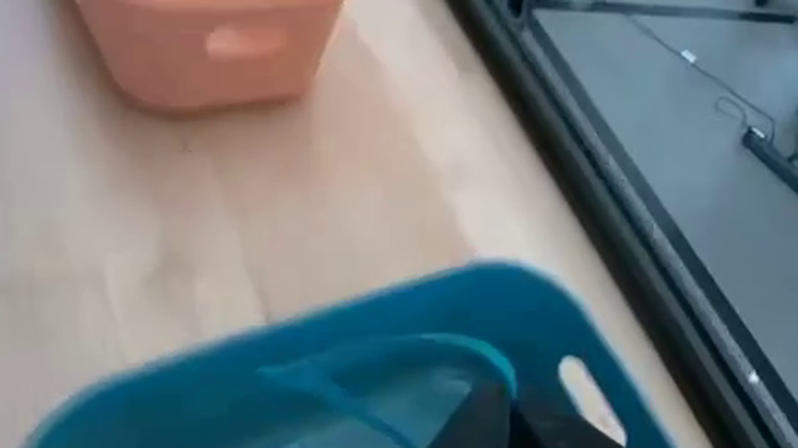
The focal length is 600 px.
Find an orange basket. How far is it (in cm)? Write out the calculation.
Pixel: (211, 39)
Edge pixels: (97, 42), (326, 42)
Span in pixels = 326 - 97 = 229 px
True span ≈ 8.5 cm
Distance = focal length * true span / span in pixels = 600 * 8.5 / 229 = 22.3 cm
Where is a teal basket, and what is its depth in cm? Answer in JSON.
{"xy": [262, 432], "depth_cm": 18.4}
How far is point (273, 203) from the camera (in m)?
0.24
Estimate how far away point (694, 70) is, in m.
2.30
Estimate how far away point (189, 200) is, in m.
0.23
